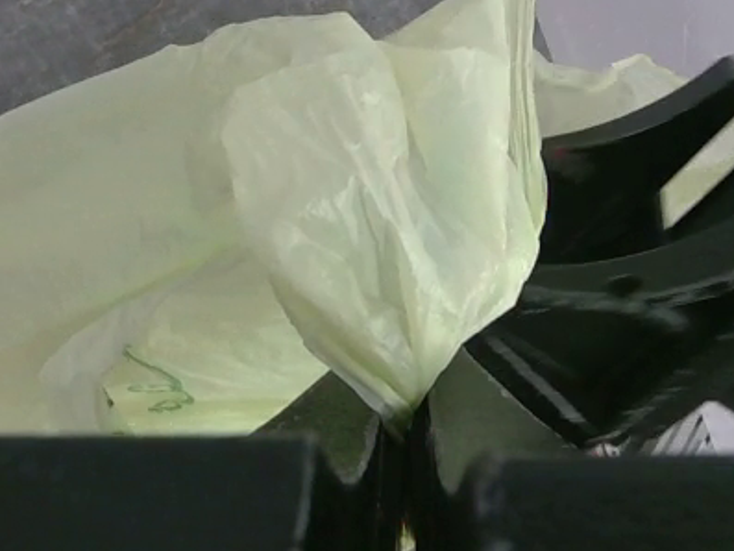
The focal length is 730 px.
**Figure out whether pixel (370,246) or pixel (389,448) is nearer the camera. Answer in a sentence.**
Of pixel (389,448) and pixel (370,246), the one in front from the camera's view is pixel (389,448).

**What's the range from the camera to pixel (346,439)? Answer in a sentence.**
In this image, the depth of pixel (346,439) is roughly 7.9 cm.

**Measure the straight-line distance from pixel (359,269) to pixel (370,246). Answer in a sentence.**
Between pixel (359,269) and pixel (370,246), the distance is 0.4 cm.

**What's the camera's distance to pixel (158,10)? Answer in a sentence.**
From the viewpoint of this photo, pixel (158,10) is 46.0 cm away.

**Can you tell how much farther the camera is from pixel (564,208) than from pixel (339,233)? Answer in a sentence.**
With pixel (339,233) set to zero depth, pixel (564,208) sits at 11.0 cm.

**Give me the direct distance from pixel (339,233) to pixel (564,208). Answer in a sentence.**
Taking depth into account, pixel (339,233) and pixel (564,208) are 12.8 cm apart.

